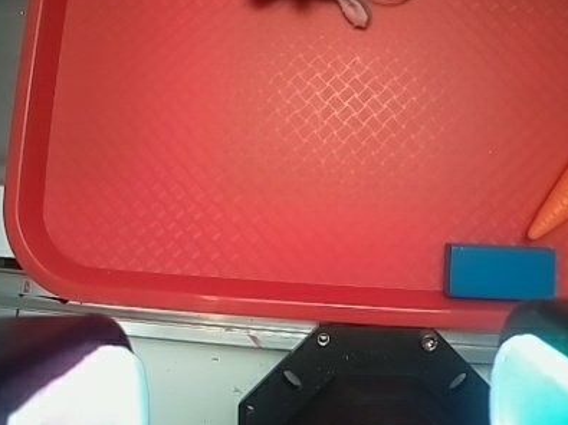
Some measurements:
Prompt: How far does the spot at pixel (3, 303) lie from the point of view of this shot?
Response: 312 mm.

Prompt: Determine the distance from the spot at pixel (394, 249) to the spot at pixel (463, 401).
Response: 86 mm.

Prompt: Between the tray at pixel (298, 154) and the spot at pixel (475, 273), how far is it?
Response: 118 mm.

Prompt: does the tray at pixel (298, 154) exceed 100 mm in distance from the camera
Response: Yes.

